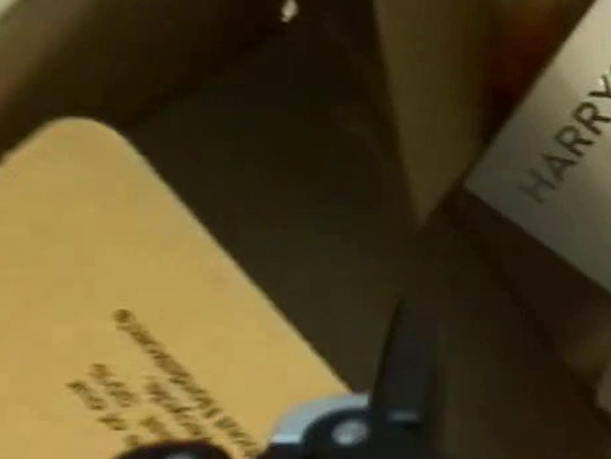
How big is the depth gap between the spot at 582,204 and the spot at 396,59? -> The spot at 582,204 is farther by 61 mm.
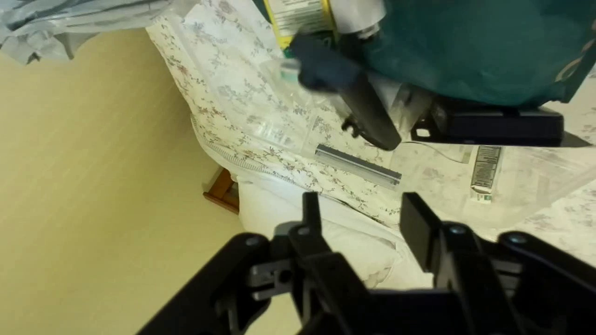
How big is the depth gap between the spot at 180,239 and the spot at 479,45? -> The spot at 180,239 is farther by 1315 mm.
